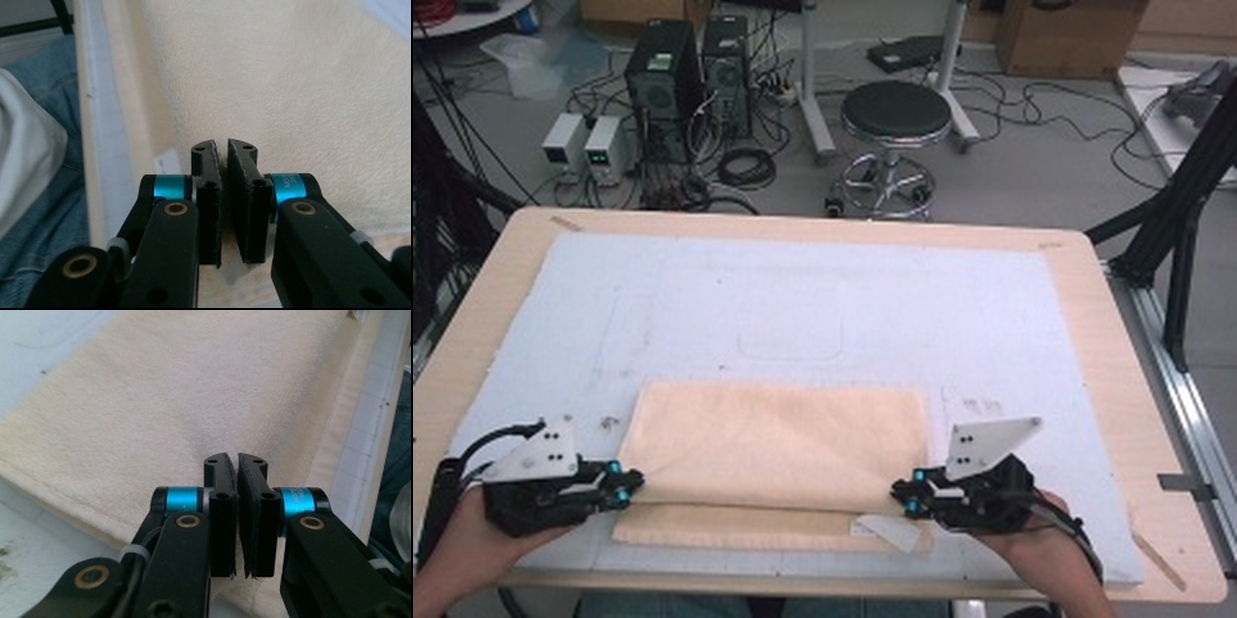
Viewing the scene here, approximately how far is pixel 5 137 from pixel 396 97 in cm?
31.6

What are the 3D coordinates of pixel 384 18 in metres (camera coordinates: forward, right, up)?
(0.254, 0.159, 0.121)

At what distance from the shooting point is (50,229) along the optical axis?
0.238 meters

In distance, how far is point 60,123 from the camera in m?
0.308

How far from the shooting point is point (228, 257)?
5.05 inches

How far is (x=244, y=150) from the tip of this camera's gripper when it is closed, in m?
0.016

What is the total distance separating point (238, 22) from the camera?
25.4 cm

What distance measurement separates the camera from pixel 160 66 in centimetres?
22.7

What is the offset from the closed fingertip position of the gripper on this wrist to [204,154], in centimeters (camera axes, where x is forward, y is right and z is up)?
(0.4, -0.4, 0.6)

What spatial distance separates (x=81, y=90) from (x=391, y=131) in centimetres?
22.5

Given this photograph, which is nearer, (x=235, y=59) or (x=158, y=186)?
(x=158, y=186)

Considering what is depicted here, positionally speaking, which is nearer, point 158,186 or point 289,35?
point 158,186

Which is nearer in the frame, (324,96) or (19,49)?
(324,96)

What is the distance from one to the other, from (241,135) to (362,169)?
7.7cm

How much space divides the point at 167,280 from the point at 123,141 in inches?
5.93

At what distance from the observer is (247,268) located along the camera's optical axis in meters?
0.128

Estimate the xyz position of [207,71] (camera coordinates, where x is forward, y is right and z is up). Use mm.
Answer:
(223, 1, 66)

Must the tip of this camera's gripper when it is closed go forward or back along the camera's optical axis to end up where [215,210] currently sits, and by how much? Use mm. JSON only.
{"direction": "back", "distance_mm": 27}

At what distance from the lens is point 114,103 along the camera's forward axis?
0.207 metres

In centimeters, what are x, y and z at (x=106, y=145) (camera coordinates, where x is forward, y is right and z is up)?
(18.7, -6.8, 0.6)

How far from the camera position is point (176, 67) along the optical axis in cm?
22.6

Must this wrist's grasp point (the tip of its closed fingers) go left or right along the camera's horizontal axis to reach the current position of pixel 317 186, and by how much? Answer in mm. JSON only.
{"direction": "right", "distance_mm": 32}

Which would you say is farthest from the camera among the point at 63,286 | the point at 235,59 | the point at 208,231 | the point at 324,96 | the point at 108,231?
the point at 235,59

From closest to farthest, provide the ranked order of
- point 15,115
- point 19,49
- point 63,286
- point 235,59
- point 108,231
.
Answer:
point 63,286, point 108,231, point 235,59, point 15,115, point 19,49

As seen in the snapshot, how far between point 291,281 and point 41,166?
0.815ft

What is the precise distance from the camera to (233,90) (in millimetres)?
211

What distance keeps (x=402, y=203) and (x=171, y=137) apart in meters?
0.144
